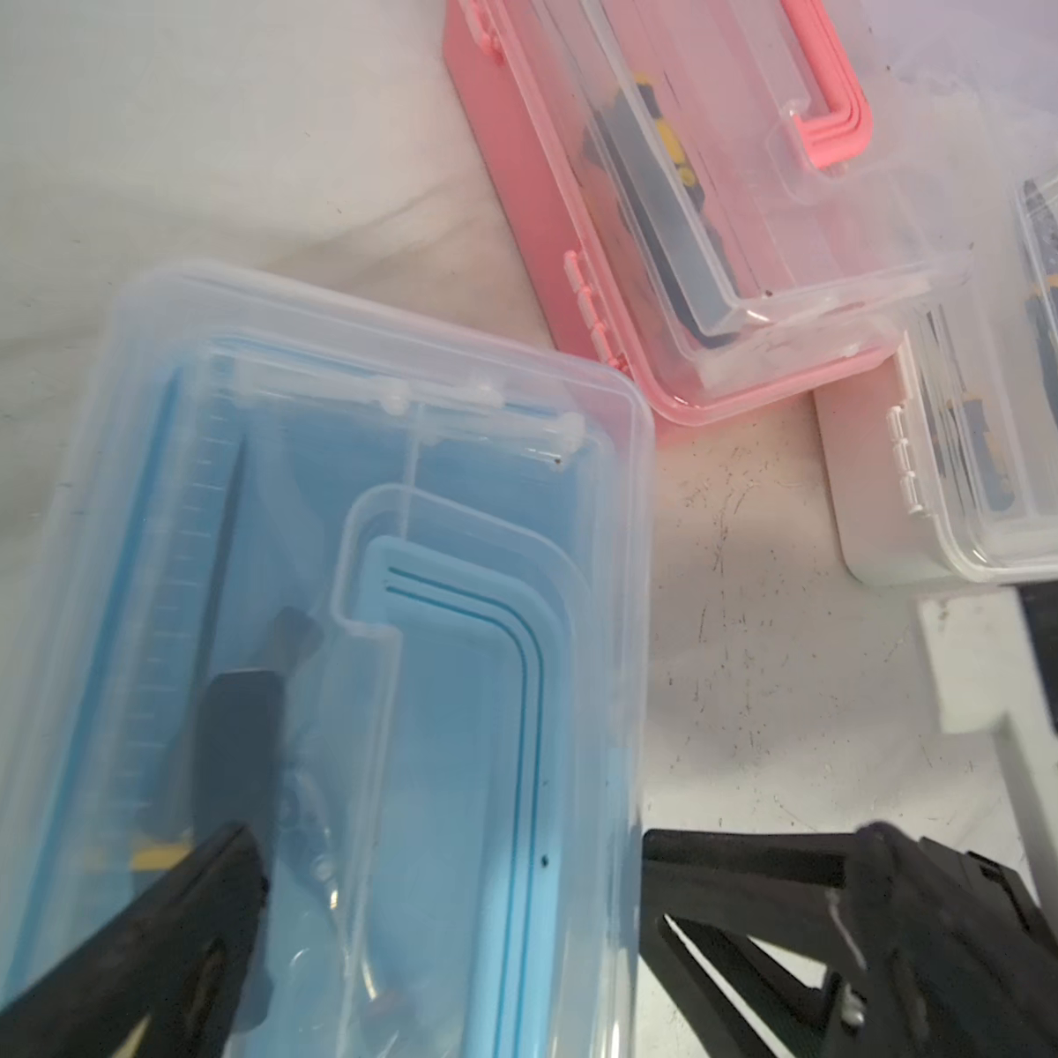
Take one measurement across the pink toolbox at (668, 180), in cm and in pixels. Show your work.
Actual span ≈ 19.6 cm
Edges: (517, 239), (897, 92)
Apparent span = √((897 - 517)² + (239 - 92)²) = 407 px
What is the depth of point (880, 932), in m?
0.088
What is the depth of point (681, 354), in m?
0.252
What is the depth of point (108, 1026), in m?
0.064
